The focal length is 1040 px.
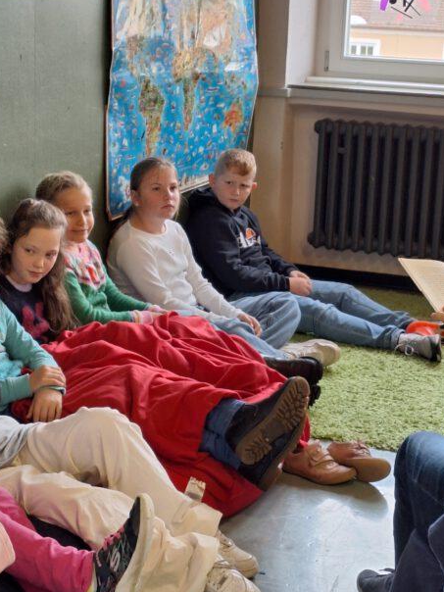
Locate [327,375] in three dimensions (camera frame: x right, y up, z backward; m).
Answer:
(0.35, -0.27, -3.48)

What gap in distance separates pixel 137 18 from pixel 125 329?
1.13 meters

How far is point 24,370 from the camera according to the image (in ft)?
8.26

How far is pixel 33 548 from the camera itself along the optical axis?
193 cm

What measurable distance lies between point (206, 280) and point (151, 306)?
47 cm

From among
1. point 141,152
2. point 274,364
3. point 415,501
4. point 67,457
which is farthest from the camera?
point 141,152

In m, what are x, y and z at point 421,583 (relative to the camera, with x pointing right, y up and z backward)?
(0.30, -0.44, -1.59)

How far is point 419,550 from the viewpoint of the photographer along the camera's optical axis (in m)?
1.62

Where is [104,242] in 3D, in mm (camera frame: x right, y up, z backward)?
(-378, 173, -3384)

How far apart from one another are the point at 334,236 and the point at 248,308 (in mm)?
1146

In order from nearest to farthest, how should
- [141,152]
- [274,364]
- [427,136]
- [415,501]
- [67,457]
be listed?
[415,501] → [67,457] → [274,364] → [141,152] → [427,136]

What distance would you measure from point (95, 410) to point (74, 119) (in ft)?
3.63

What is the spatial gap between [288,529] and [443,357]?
1.44 m

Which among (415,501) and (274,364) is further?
(274,364)

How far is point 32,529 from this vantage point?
199cm

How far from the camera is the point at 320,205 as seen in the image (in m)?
4.68

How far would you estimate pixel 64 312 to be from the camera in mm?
2746

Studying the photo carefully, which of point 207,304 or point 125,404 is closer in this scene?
point 125,404

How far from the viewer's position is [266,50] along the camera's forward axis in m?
4.51

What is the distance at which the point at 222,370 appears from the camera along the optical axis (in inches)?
106

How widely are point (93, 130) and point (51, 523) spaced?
4.76 ft

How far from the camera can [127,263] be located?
10.7 feet

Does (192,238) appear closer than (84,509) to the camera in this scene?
No
